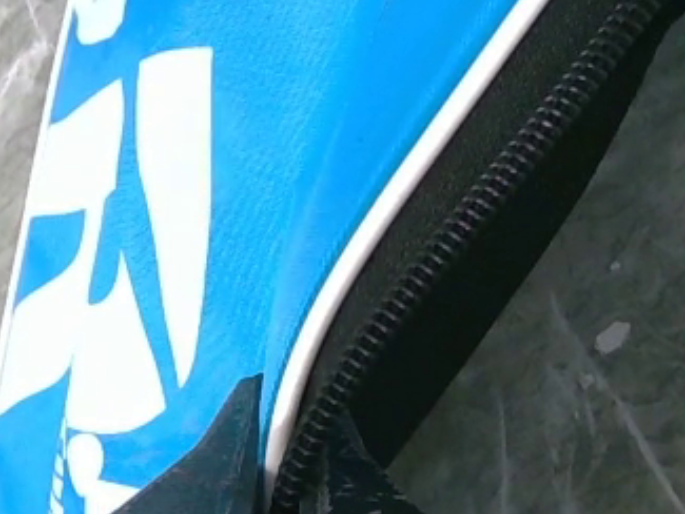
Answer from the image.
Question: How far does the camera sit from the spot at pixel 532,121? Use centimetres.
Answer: 10.6

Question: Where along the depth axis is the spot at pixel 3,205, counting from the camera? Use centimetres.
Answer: 27.9

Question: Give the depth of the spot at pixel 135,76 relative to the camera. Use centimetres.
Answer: 17.9

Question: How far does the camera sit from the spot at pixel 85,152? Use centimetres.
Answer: 19.6

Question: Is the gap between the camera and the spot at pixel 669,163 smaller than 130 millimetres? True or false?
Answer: False

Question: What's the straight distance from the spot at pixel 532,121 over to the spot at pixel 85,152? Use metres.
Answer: 0.124

